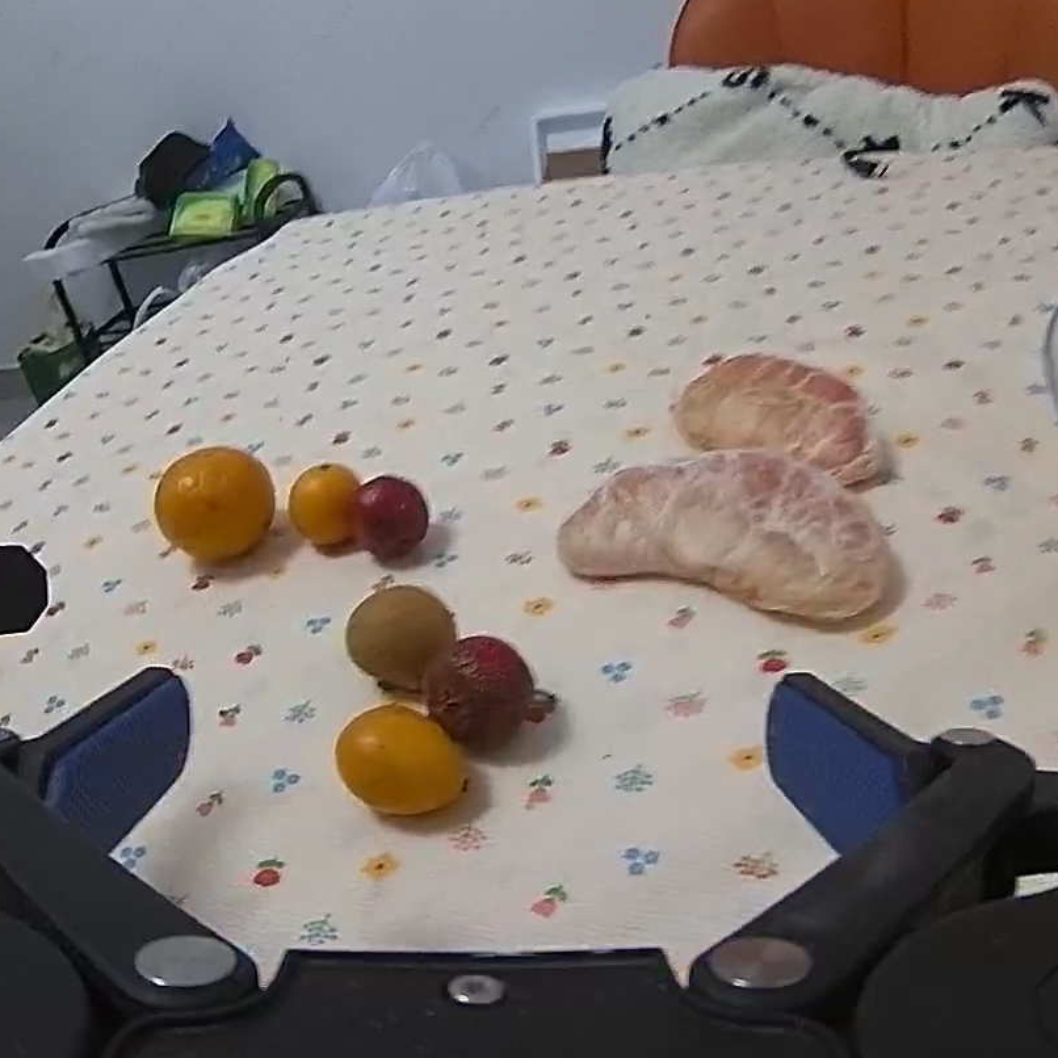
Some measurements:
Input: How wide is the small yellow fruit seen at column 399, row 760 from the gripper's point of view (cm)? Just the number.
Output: 2.7
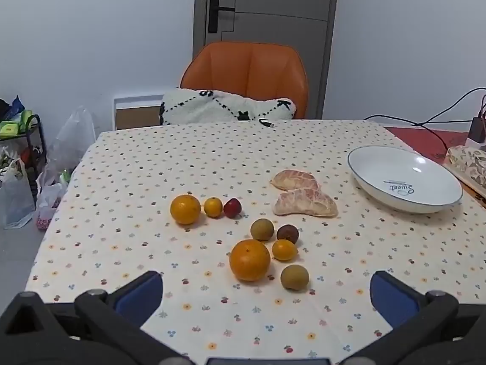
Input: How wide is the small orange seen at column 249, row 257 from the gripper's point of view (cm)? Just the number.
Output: 4.1
